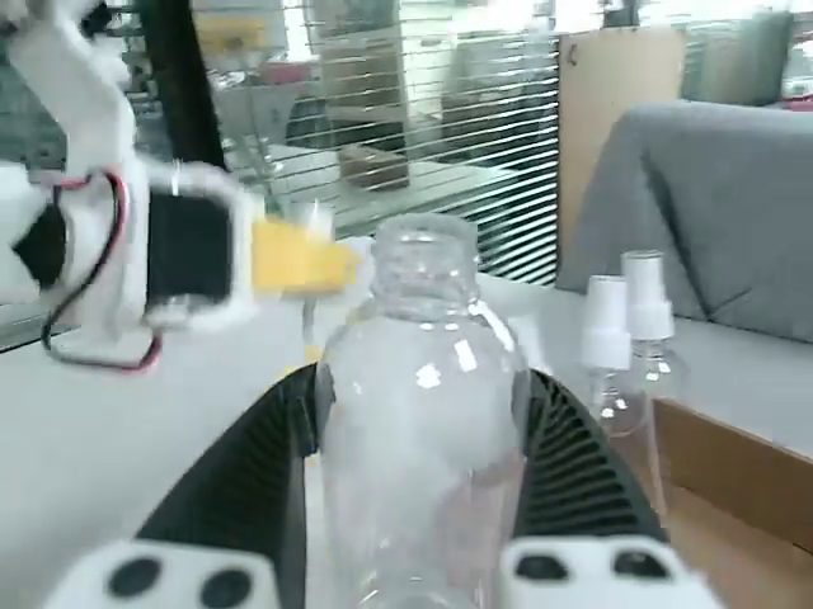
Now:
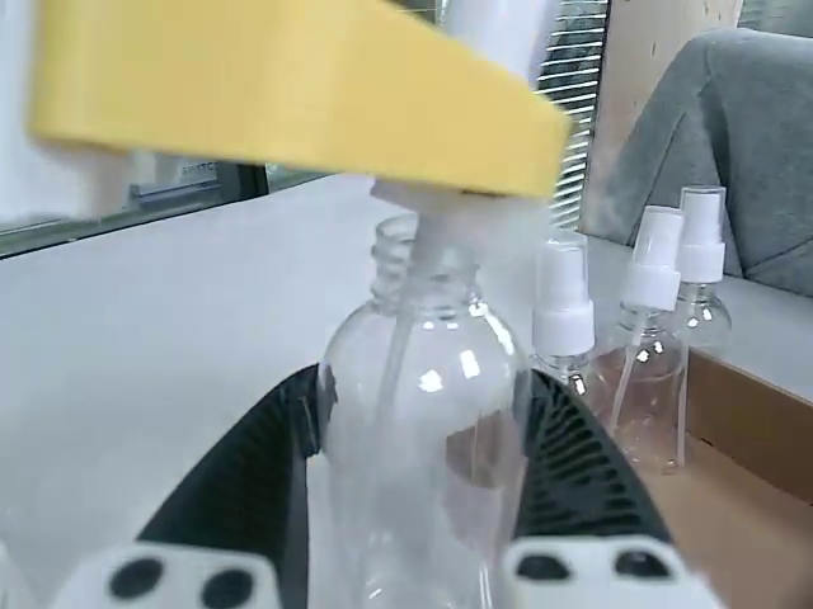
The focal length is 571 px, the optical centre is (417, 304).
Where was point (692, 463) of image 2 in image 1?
[674, 510]
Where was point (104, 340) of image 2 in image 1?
[93, 440]
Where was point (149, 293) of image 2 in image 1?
[135, 388]
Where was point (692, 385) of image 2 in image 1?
[660, 433]
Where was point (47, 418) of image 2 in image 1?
[41, 524]
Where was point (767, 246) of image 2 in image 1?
[722, 292]
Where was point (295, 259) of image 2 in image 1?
[277, 340]
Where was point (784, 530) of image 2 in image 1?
[764, 569]
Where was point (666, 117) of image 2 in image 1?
[612, 181]
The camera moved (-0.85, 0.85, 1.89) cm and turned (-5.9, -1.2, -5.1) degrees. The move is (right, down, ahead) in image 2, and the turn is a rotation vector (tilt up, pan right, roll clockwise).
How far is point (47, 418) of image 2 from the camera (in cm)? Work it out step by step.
Same point in image 1: (41, 524)
Lens distortion: small
Without the rotation = (41, 524) rotated by (5.9, 1.2, 5.1) degrees = (54, 425)
Shift in x = 54 - 47 = 7 px, too small to triangulate
Depth by eye ≈ 34.0 cm
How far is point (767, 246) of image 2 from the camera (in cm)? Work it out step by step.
Same point in image 1: (722, 292)
Lens distortion: small
Without the rotation = (722, 292) rotated by (5.9, 1.2, 5.1) degrees = (742, 261)
Shift in x = 742 - 767 = -25 px
Pixels from centre = 742 - 417 = 325 px
Depth = (focal length × move right - pixels from centre × move ahead) / shift = (571 × (-0.85) - 325 × 1.89) / (-25) = (-485.35 - 614.25) / (-25) = -1099.6 / (-25) = 44.0 cm
